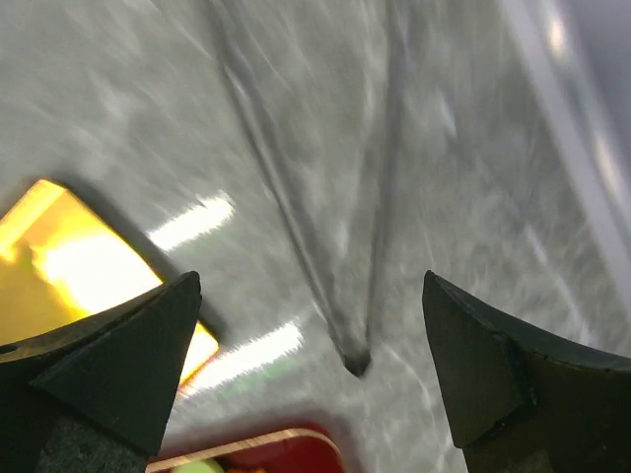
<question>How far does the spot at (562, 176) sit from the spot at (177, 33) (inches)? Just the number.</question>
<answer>10.8</answer>
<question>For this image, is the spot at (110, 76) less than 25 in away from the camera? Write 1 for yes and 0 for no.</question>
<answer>1</answer>
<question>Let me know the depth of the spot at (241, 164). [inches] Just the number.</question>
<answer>10.4</answer>
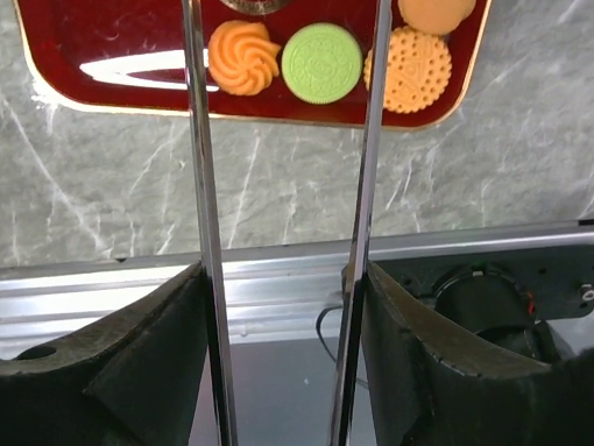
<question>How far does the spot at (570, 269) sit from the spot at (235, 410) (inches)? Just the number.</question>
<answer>12.8</answer>
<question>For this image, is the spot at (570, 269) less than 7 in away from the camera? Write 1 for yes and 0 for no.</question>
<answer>0</answer>
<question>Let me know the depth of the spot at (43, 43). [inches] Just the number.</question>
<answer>9.7</answer>
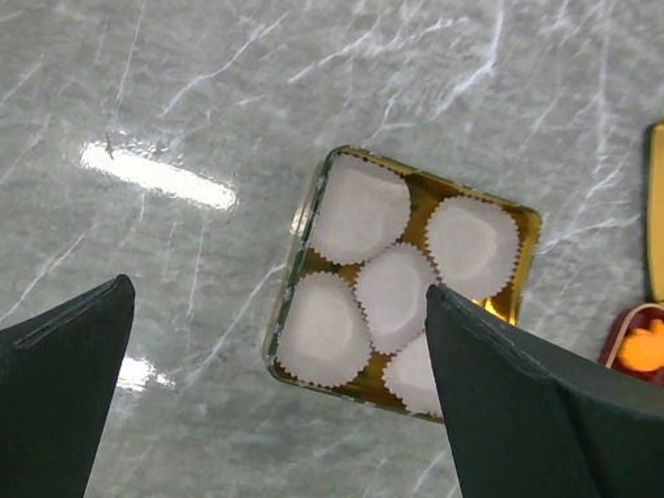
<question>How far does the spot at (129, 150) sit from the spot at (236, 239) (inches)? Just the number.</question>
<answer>4.1</answer>
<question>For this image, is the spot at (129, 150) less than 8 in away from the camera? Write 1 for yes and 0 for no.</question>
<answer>0</answer>
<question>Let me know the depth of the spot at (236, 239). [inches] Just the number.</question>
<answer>15.3</answer>
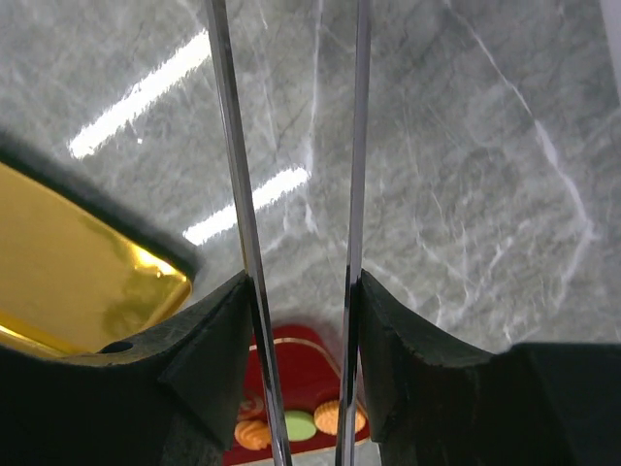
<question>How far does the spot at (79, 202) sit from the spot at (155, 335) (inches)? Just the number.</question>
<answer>7.8</answer>
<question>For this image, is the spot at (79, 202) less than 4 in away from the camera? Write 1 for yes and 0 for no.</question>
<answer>0</answer>
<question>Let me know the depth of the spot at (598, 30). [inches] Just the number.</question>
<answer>7.1</answer>
